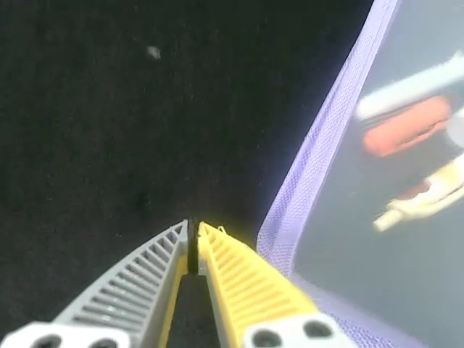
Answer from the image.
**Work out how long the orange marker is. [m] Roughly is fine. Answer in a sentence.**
It comes to about 0.05 m.

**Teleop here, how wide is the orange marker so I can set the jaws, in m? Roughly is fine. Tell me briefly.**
Maybe 0.02 m.

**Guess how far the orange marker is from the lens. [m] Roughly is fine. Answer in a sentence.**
The camera is 0.17 m from the orange marker.

